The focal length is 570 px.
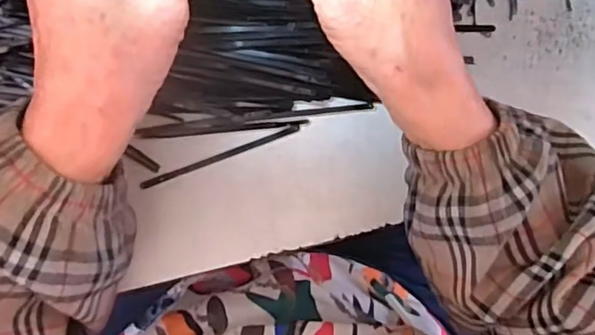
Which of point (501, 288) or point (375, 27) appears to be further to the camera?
point (501, 288)

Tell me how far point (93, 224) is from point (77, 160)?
0.116 ft

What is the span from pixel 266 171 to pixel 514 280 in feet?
0.500

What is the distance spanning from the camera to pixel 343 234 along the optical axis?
0.358m

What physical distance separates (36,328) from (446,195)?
20.9 cm

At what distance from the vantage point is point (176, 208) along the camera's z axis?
1.127 feet

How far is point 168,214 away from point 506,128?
19.6 centimetres

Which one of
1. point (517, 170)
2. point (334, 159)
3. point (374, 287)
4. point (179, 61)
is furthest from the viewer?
point (374, 287)

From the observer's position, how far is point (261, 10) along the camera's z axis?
0.326 metres

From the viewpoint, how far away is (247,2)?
0.323 m

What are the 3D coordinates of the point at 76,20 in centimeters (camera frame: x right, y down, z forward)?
(-8.7, -5.8, 22.4)

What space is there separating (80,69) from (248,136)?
13.6cm

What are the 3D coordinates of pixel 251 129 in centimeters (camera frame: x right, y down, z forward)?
(-2.8, -2.3, 34.6)

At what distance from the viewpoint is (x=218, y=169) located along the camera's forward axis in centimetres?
34.6

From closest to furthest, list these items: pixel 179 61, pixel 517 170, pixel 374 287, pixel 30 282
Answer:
1. pixel 30 282
2. pixel 517 170
3. pixel 179 61
4. pixel 374 287

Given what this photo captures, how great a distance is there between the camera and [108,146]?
24.1cm

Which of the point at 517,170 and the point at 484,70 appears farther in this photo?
the point at 484,70

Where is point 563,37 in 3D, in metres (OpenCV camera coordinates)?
(0.173, -0.084, 0.372)

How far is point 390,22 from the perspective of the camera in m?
0.250

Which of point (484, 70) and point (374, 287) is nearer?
point (484, 70)

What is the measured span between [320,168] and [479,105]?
0.114 m

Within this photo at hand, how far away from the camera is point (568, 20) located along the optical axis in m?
0.371

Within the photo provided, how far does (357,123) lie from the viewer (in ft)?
1.166
